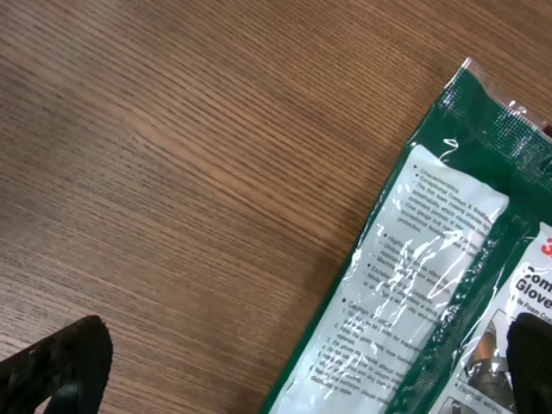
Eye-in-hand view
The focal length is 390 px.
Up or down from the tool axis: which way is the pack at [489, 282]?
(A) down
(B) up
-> A
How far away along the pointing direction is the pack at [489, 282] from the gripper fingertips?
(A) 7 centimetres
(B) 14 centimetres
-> A
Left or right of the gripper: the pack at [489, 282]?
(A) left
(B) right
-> B
